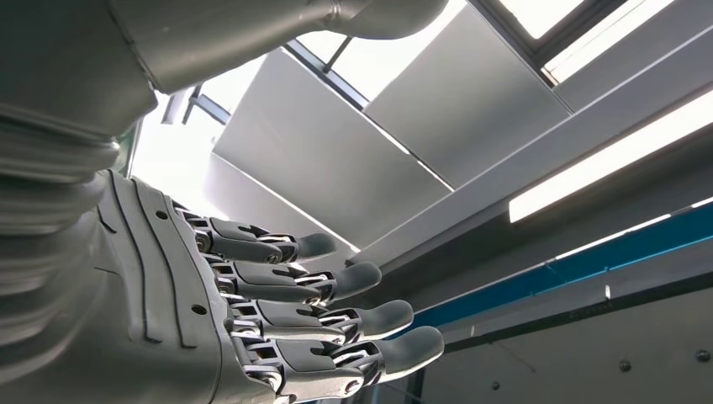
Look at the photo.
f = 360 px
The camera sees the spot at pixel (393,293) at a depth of 3.83 metres.
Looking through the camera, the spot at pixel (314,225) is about 3.81 metres away.
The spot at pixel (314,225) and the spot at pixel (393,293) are 1.10 metres apart.
